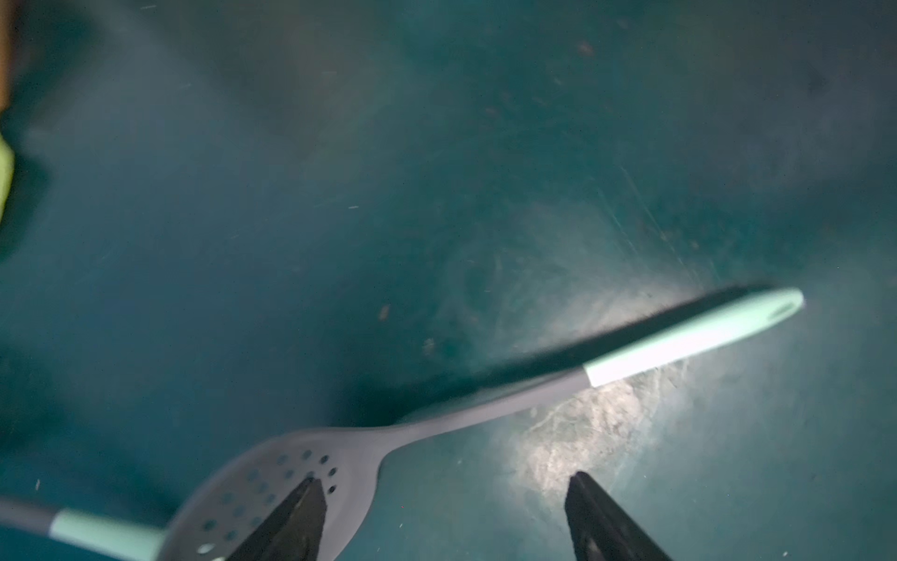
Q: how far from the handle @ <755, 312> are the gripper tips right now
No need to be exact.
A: 0.18 meters
